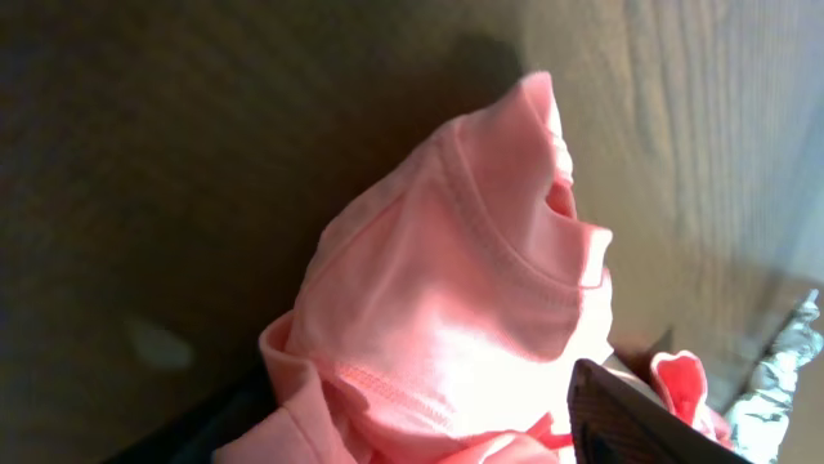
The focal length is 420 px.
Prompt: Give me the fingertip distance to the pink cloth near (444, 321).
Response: 1.9 cm

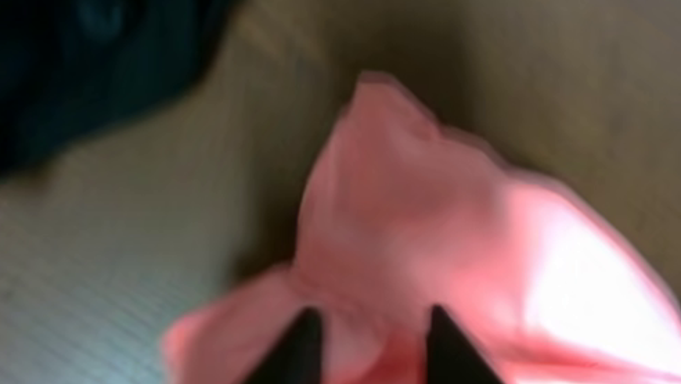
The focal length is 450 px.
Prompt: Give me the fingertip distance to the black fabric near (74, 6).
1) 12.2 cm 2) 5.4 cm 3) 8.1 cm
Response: 1)

